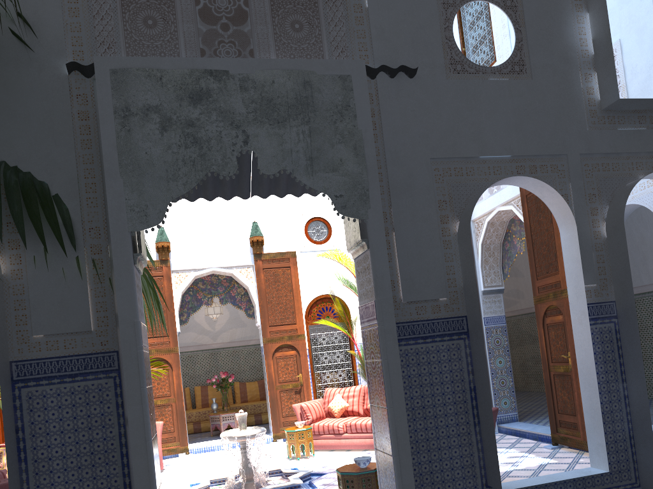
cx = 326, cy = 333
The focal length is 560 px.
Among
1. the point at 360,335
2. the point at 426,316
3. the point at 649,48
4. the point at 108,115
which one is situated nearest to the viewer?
the point at 108,115

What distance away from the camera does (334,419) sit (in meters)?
6.42

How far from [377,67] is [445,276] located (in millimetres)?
1204

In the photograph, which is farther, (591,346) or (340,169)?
(591,346)

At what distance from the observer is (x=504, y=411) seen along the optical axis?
20.4 feet

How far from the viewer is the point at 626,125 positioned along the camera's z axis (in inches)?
134

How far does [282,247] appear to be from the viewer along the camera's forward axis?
759cm

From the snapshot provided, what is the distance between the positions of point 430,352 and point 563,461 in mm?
2256

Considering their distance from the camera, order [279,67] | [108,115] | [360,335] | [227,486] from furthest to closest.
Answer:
1. [360,335]
2. [227,486]
3. [279,67]
4. [108,115]

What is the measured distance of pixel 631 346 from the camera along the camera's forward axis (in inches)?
126

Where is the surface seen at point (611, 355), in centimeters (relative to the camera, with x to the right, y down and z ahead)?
(167, 13, 326)

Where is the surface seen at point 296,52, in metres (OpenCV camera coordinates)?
(-0.16, -1.49, 2.96)

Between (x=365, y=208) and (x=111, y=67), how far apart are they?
1294 mm

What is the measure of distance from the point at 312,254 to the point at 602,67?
4.76 meters

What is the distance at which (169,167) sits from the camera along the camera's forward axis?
2.49 meters

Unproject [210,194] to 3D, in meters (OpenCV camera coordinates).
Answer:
(-0.72, -0.86, 3.48)

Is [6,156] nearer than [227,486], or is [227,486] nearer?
[6,156]

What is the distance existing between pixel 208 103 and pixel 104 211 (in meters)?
0.72

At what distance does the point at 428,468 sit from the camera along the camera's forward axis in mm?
2965

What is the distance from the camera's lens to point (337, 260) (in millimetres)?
7150

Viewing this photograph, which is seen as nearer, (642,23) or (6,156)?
(6,156)

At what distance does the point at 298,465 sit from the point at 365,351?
3.07 m

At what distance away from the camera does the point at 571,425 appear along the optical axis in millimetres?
4798
